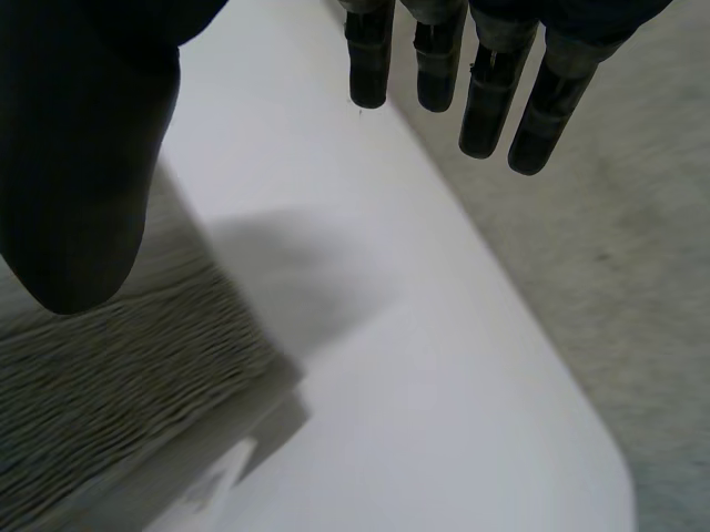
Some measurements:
**Question:** Estimate how far from the lens the spot at pixel <535, 184> is. Roughly is fine.
**Answer:** Maybe 21 inches.

**Question:** Depth to the spot at pixel <394, 95>, please. Roughly is fine.
**Answer:** Approximately 23 inches.

**Question:** Measure the straight-line distance from the spot at pixel <535, 184> to the spot at pixel <394, 95>. Roughly is fine.
**Answer:** Roughly 9 inches.

**Question:** please estimate depth for the spot at pixel <421, 472>
Roughly is fine.
**Answer:** I'd estimate 12 inches.

**Question:** Okay, the spot at pixel <334, 394> versus the spot at pixel <511, 217>: which one's closer to the camera?
**Answer:** That would be the spot at pixel <334, 394>.

**Question:** dist the spot at pixel <334, 394> to the spot at pixel <421, 472>? Roughly is fine.
**Answer:** Around 3 inches.

**Question:** Along the viewing direction, how far away is the spot at pixel <363, 303>? Roughly is fine.
**Answer:** I'd estimate 14 inches.

